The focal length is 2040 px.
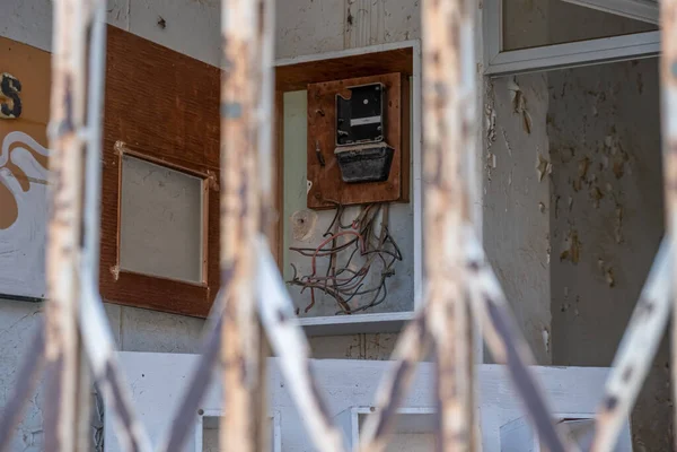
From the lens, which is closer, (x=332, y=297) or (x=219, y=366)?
(x=219, y=366)

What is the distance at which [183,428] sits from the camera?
2.80m

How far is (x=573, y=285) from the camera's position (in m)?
10.4

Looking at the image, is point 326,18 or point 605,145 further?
point 605,145

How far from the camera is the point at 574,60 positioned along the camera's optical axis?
859 centimetres

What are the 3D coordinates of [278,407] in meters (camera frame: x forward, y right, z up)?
(6.63, -0.20, -0.59)

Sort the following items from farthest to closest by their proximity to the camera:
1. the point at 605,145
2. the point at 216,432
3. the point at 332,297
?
the point at 605,145 → the point at 332,297 → the point at 216,432

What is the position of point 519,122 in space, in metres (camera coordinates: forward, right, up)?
(9.50, 0.84, 0.48)

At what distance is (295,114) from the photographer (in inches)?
401

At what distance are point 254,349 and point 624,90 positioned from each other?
957 cm

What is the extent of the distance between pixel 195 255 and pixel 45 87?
1.49 metres

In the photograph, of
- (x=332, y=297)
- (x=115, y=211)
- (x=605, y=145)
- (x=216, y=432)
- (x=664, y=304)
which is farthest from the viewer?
(x=605, y=145)

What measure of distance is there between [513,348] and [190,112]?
21.5 feet

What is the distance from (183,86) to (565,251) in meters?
2.37

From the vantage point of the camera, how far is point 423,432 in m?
6.56

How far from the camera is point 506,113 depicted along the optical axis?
30.3 feet

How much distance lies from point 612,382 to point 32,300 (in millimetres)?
5109

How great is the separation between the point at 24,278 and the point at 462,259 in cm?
488

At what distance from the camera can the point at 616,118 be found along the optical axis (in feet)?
39.5

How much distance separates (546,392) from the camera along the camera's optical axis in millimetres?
6918

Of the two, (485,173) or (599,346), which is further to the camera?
(599,346)

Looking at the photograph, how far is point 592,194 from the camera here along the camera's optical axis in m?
11.4

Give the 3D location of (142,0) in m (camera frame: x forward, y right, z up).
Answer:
(8.82, -0.85, 0.97)
